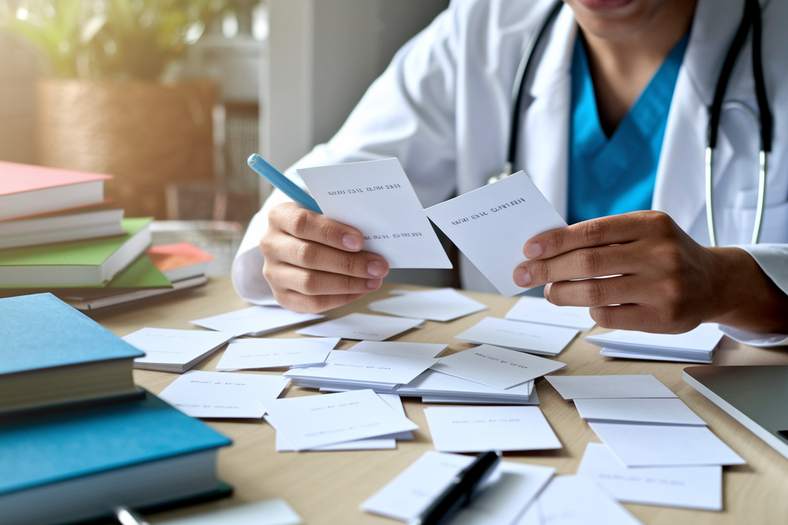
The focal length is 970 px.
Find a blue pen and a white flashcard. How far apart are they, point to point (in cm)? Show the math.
Blue pen: pixel (282, 183), depth ≈ 80.0 cm
White flashcard: pixel (666, 445), depth ≈ 62.1 cm
Gap across the image ≈ 32.4 cm
Depth gap = 80.0 - 62.1 = 17.9 cm
Straight-line distance = √(gap across the image² + depth gap²) = √(32.4² + 17.9²) = 37.0 cm
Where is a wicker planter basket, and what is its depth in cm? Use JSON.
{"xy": [128, 136], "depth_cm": 207.8}
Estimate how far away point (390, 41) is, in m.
1.437
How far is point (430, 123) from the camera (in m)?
1.171
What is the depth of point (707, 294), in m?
0.748
